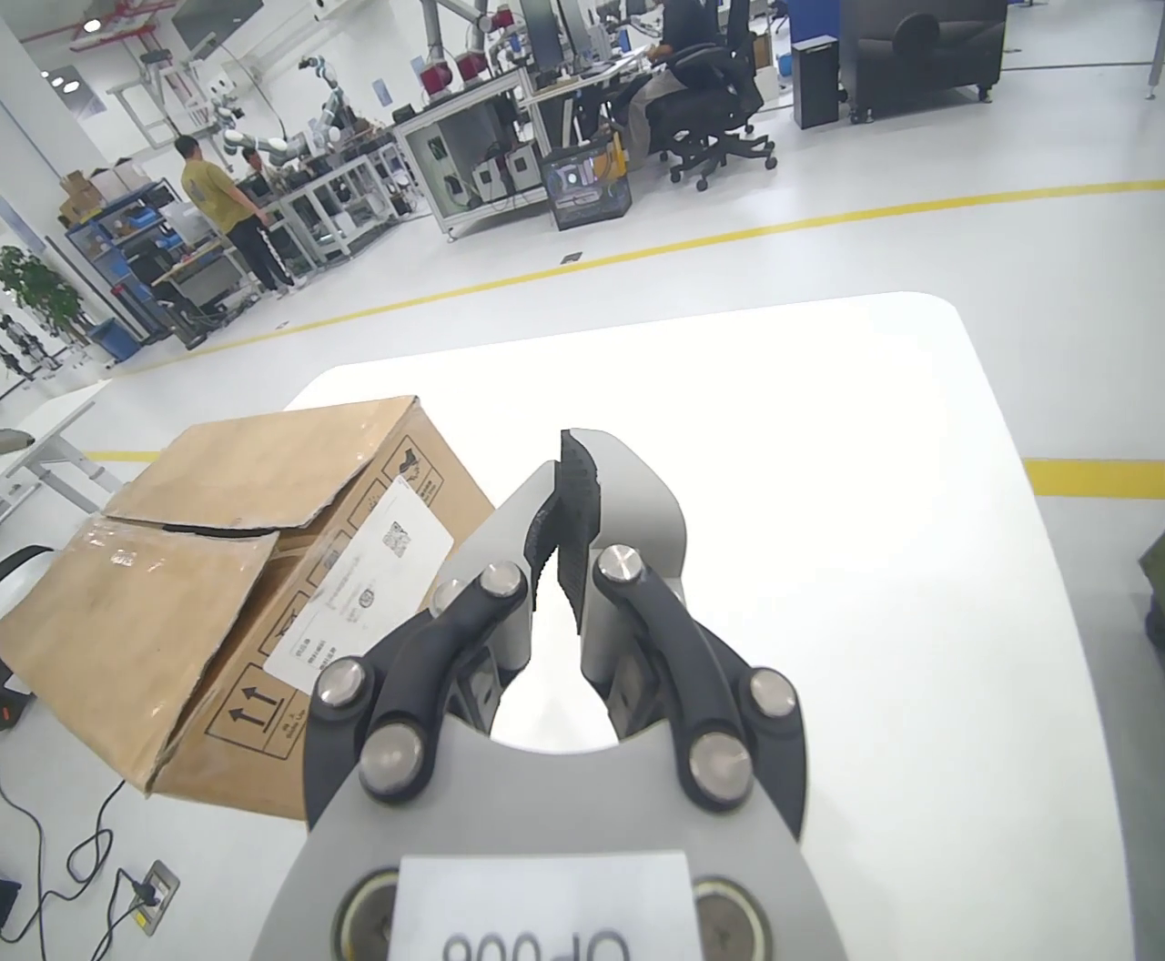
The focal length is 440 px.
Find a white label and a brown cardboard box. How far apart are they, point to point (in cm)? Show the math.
White label: pixel (382, 575), depth ≈ 26.9 cm
Brown cardboard box: pixel (147, 632), depth ≈ 22.0 cm
Gap across the image ≈ 11.1 cm
Depth gap = 26.9 - 22.0 = 4.9 cm
Straight-line distance = sqrt(gap across the image^2 + depth gap^2) = sqrt(11.1^2 + 4.9^2) = 12.1 cm
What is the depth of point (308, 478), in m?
0.270
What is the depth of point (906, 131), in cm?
217.5
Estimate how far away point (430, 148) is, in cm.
310.0
